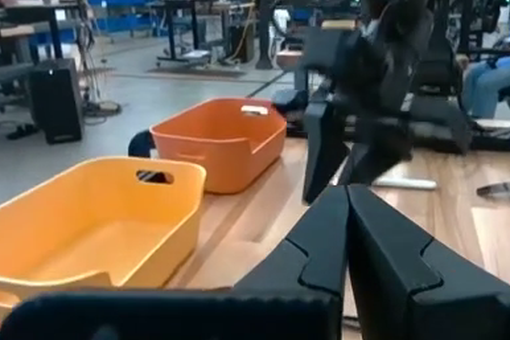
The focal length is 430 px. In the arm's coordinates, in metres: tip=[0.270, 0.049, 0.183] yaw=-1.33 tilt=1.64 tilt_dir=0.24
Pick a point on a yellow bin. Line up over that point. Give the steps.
Yellow bin: at (72, 236)
Where the gripper would land: below the image
Gap right in the image ≈ -0.254 m
Gap up in the image ≈ 0.281 m
Image right, in the arm's axes = (cos(yaw), sin(yaw)) = (cos(-1.33), sin(-1.33)) = (0.238, -0.971)
Image up, in the arm's axes = (-sin(yaw), cos(yaw)) = (0.971, 0.238)
Move = gap right × image right + gap up × image up = -0.254 × (0.238, -0.971) + 0.281 × (0.971, 0.238) = (0.212, 0.314) m
Goal = tip + move = (0.270, 0.049) + (0.212, 0.314) = (0.482, 0.363) m
Length of the move = √(0.212² + 0.314²) = 0.379 m
Lined up to begin with (within 0.02 m)? 0.379 ≥ 0.02, so no
